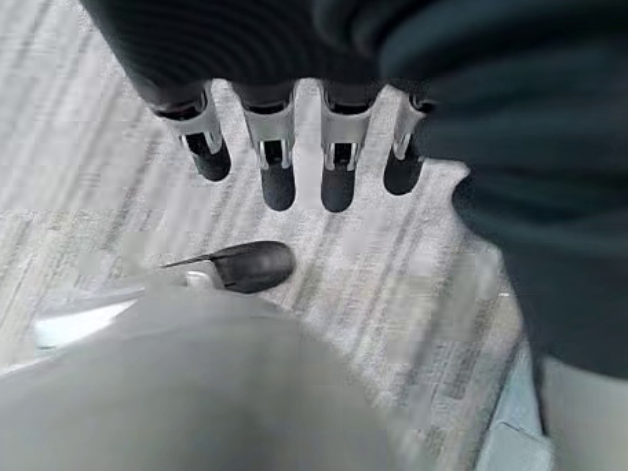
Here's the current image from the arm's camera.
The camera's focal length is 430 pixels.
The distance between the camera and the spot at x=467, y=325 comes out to 56.3 centimeters.
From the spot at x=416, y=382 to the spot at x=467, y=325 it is 10.0 centimeters.
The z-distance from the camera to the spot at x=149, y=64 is 8.7 centimeters.
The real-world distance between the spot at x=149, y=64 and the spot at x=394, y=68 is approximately 5.2 centimeters.
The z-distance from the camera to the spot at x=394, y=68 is 6.3 centimeters.
